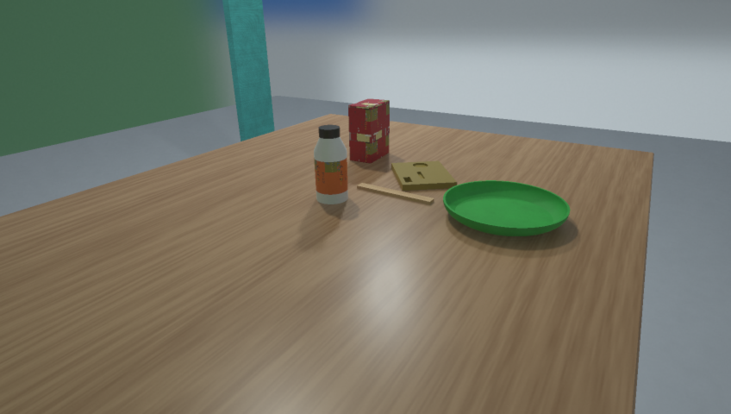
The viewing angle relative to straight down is 66°.
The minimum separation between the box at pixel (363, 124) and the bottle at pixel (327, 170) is 0.15 m.
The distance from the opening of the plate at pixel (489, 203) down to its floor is 0.02 m.
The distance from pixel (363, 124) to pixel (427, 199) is 0.22 m.
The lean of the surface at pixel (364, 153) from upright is 0°.
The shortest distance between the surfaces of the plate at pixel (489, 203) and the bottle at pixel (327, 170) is 0.14 m.
